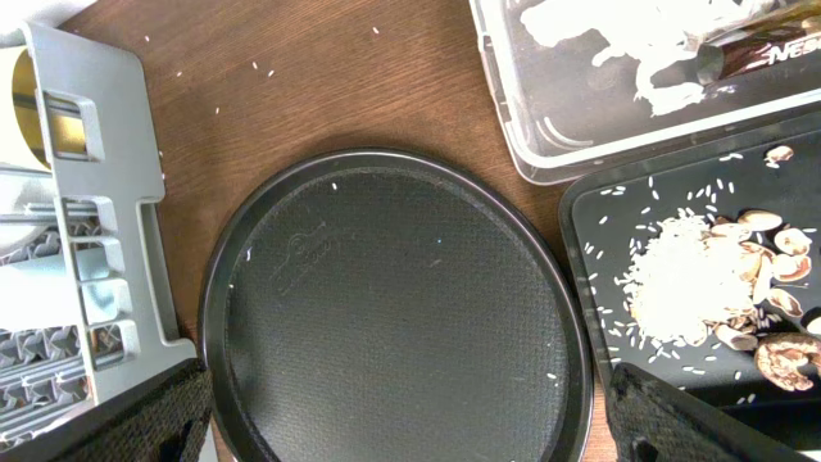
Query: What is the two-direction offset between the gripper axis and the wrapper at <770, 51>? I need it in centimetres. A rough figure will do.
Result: Aligning the claw with the wrapper at <770, 51> in the tool frame takes 21 centimetres right and 7 centimetres up.
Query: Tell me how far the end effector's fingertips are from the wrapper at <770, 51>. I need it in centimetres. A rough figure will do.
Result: Measured at the fingertips, my distance to the wrapper at <770, 51> is 29 centimetres.
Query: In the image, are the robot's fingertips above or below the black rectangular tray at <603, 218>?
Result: In the image, the robot's fingertips are below the black rectangular tray at <603, 218>.
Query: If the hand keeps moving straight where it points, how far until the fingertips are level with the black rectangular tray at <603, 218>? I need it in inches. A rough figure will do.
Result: The fingertips would come level with the black rectangular tray at <603, 218> after a forward move of 8 inches.
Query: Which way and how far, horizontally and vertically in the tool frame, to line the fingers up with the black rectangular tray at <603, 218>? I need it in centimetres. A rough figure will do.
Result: In the end effector's frame, pointing the fingers straight at the black rectangular tray at <603, 218> calls for a shift of 14 centimetres right and 5 centimetres down.
